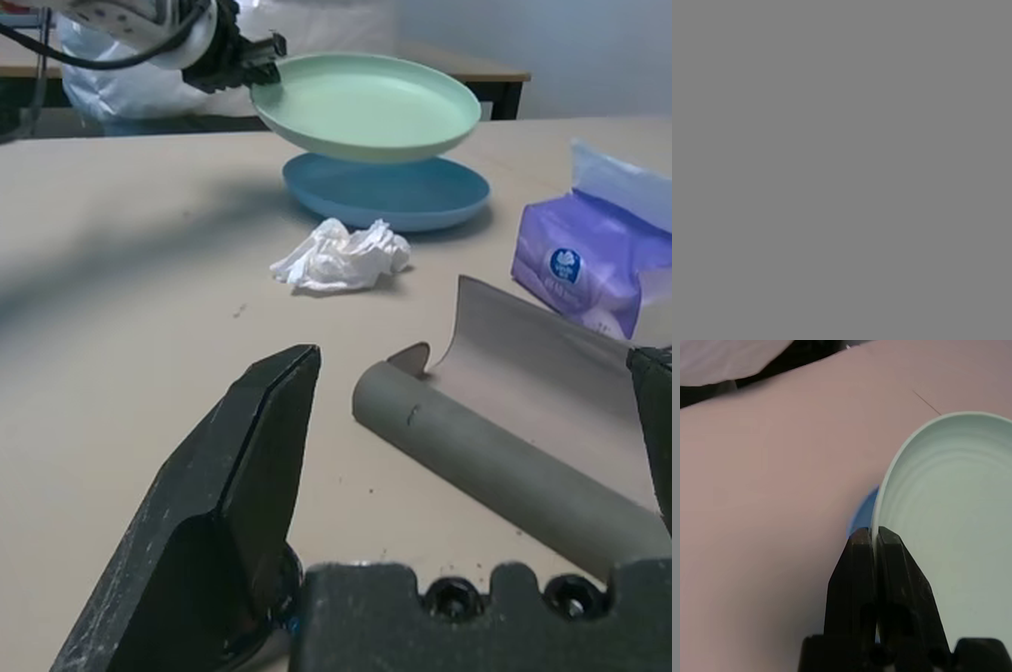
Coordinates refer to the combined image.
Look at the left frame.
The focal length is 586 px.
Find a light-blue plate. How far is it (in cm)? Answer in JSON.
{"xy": [386, 192], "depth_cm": 54.5}
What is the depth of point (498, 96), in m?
1.554
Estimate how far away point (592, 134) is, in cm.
93.7
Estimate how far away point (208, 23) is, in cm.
40.1
